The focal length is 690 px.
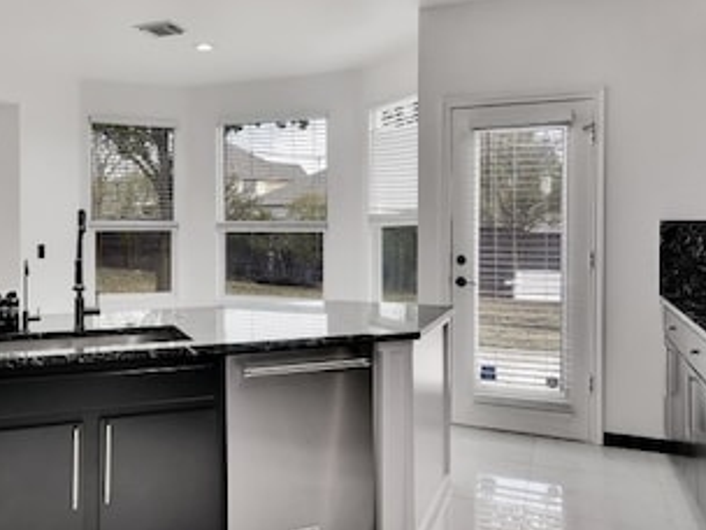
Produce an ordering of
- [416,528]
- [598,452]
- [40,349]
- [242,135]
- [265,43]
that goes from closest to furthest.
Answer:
[40,349] → [416,528] → [598,452] → [265,43] → [242,135]

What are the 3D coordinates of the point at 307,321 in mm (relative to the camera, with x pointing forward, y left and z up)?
(2938, 203, -239)

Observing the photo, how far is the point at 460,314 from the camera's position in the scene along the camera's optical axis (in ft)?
15.0

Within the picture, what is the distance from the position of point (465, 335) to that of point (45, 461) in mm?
2945

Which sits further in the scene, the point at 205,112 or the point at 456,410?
the point at 205,112

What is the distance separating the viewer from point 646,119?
13.9 feet

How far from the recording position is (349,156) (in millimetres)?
6148

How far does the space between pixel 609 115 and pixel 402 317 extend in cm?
208

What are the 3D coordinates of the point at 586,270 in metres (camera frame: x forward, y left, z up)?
(4.36, -1.37, -0.03)

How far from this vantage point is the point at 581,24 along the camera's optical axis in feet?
14.1

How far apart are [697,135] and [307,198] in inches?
128

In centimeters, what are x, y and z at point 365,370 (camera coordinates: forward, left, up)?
(271, -4, -41)

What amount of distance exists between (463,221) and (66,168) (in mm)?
3712

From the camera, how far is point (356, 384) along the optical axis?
2.70m

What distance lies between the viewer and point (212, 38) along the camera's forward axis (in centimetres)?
509

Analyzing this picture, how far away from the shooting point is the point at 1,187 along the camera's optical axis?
575cm

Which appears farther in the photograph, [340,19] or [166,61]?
[166,61]

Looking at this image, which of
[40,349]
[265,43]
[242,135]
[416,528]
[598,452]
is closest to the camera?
[40,349]

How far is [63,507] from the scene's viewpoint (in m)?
2.21

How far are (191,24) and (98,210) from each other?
2439 millimetres

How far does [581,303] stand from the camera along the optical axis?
437 centimetres

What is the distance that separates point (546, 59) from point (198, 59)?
283cm

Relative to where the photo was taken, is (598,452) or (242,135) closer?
(598,452)
